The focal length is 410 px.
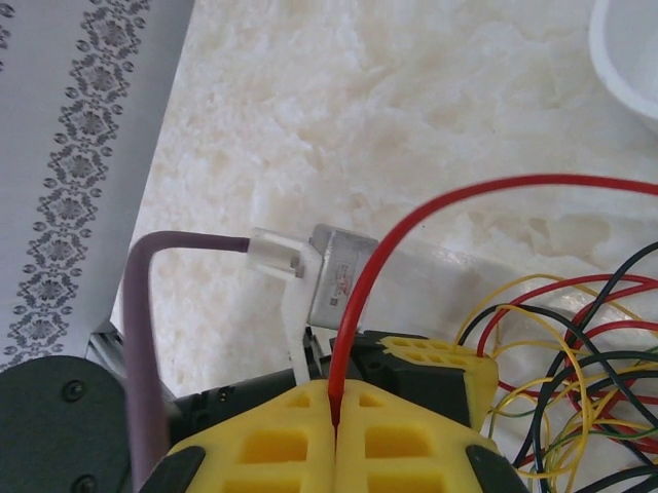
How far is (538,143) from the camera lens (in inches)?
9.21

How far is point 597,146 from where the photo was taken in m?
0.214

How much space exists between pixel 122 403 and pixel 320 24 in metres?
0.357

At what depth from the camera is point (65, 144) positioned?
518 millimetres

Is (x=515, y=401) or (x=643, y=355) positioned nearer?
(x=643, y=355)

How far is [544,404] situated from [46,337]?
2.067 feet

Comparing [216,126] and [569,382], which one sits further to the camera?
[216,126]

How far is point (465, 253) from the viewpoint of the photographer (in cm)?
25.5

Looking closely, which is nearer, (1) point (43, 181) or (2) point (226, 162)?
(2) point (226, 162)

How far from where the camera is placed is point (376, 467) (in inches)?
2.30

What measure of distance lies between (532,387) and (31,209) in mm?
587

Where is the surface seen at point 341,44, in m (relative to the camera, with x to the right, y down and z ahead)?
(0.011, -0.177, 0.345)

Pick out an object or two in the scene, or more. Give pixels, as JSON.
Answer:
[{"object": "purple arm cable", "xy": [144, 339]}]

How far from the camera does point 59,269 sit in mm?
555

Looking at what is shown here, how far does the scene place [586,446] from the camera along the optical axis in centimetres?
20.1

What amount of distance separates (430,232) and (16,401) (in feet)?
0.753

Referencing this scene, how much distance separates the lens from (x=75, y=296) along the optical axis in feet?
1.903

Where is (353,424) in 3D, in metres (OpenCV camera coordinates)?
(0.004, 0.030, 0.070)
